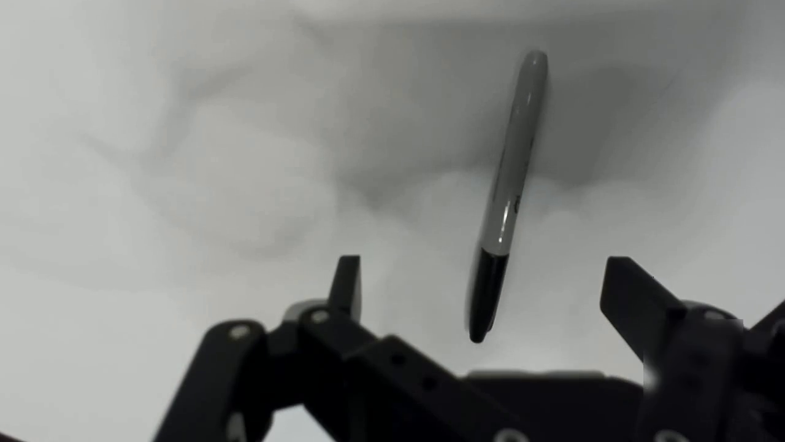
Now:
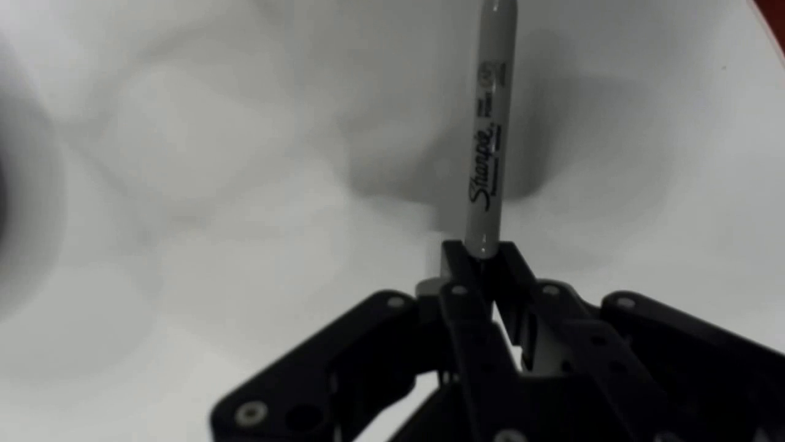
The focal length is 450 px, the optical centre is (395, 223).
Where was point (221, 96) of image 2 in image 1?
out of view
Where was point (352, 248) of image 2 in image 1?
out of view
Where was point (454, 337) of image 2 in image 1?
on the gripper
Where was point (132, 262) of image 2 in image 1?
out of view
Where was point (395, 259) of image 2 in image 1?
out of view
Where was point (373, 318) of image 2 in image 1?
on the gripper
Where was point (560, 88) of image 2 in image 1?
out of view
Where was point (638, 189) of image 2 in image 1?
out of view
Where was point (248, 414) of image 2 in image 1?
on the gripper
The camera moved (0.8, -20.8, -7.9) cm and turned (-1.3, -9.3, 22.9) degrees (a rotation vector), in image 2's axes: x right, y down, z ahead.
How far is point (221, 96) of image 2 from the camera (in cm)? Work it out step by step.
Same point in image 1: out of view, so can't triangulate
Estimated depth ≈ 18.0 cm
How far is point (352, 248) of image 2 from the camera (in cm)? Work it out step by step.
Same point in image 1: out of view, so can't triangulate
Estimated depth ≈ 20.7 cm
